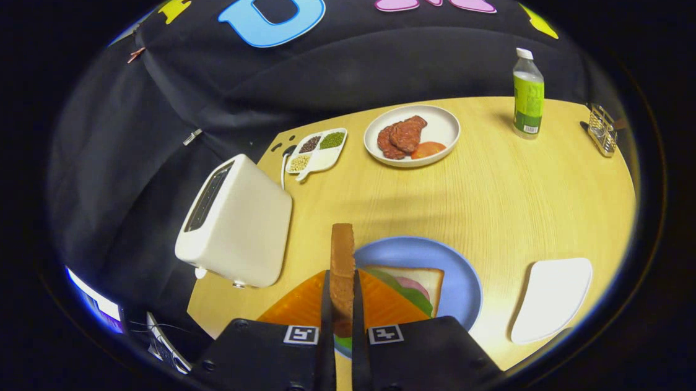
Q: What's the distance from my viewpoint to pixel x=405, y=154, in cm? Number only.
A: 37.0
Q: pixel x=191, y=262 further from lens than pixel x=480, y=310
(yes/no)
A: Yes.
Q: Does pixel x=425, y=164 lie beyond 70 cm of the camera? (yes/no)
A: No.
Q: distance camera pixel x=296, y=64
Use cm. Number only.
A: 47.6
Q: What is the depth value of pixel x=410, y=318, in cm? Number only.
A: 8.0
